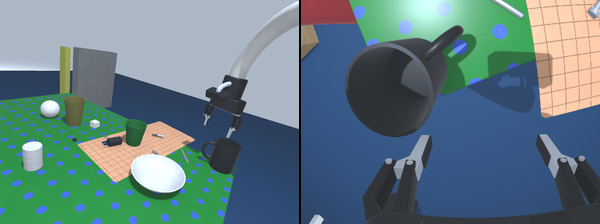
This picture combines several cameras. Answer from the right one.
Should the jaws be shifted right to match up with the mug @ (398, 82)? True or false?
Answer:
False
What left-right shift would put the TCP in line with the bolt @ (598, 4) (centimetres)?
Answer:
14.7 centimetres to the right
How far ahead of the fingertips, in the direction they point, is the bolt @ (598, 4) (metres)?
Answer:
0.084 metres
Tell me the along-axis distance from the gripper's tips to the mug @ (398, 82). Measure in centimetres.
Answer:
8.4 centimetres
